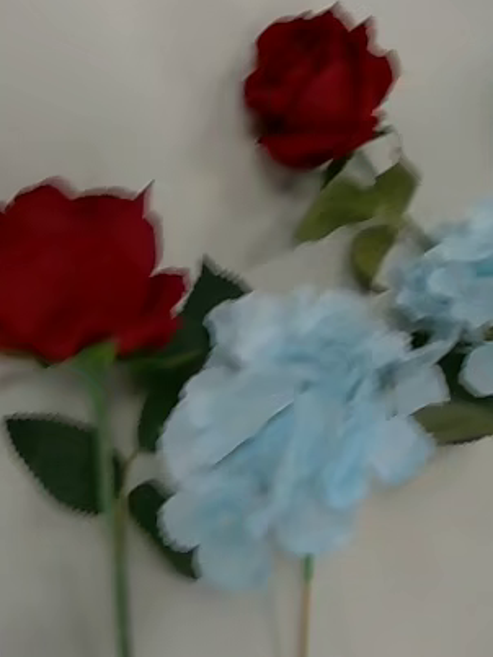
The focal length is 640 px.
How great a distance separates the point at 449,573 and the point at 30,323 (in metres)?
0.337

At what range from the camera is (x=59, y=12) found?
11.76 inches

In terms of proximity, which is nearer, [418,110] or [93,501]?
[93,501]

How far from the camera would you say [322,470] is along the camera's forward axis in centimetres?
24.0

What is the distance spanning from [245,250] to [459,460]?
0.226 meters

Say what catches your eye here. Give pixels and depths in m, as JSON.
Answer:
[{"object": "rose", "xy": [62, 269], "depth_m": 0.228}]

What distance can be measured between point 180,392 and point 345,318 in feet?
0.277

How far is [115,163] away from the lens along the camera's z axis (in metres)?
0.308

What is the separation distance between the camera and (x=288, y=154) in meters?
0.335

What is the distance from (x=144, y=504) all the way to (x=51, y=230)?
0.132 metres

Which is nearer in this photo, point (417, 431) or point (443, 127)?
point (417, 431)

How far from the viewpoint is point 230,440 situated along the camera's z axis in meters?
0.254

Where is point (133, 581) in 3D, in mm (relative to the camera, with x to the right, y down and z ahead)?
(-51, 116, 293)

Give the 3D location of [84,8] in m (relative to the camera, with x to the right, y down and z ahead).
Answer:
(-0.075, -0.150, 0.306)

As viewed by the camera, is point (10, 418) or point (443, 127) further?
point (443, 127)

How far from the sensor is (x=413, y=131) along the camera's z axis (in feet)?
1.472

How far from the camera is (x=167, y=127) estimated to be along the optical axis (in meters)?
0.327

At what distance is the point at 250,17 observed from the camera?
367 mm
